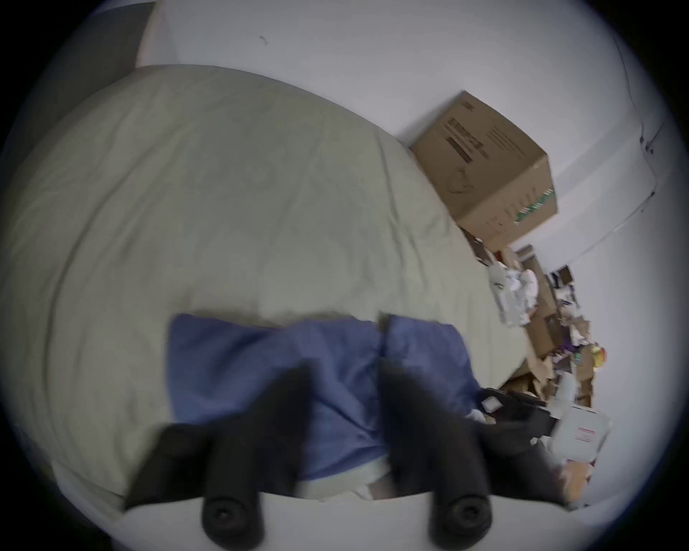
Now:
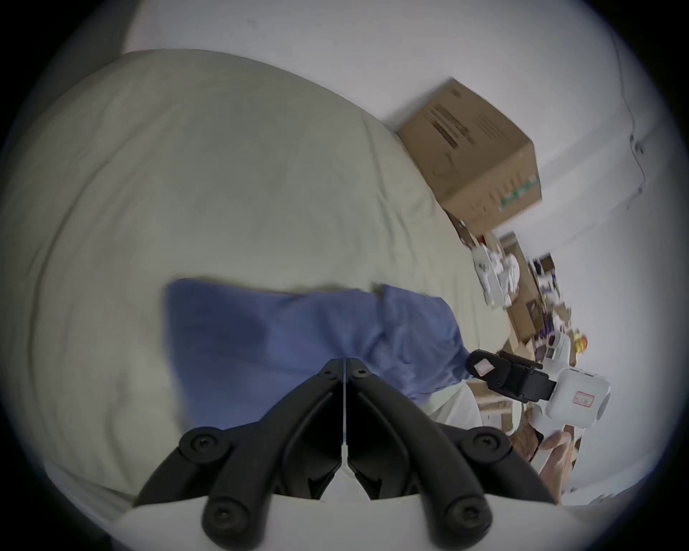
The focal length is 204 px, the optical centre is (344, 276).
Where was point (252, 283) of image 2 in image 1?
[255, 314]
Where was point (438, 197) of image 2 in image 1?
[453, 214]
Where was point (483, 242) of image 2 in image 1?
[500, 258]
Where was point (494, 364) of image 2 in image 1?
[502, 401]
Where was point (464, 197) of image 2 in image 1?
[479, 214]
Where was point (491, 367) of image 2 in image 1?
[499, 404]
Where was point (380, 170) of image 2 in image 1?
[393, 190]
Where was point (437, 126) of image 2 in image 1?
[451, 141]
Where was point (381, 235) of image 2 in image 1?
[391, 260]
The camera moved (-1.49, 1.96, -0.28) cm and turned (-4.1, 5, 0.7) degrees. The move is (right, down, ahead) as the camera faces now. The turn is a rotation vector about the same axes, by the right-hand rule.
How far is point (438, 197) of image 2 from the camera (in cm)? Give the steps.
In image 1: (453, 214)
Lens distortion: too large to triangulate
Depth by eye ≈ 77.1 cm
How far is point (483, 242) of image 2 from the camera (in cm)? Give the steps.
In image 1: (500, 258)
Lens distortion: too large to triangulate
Depth by eye ≈ 104.8 cm
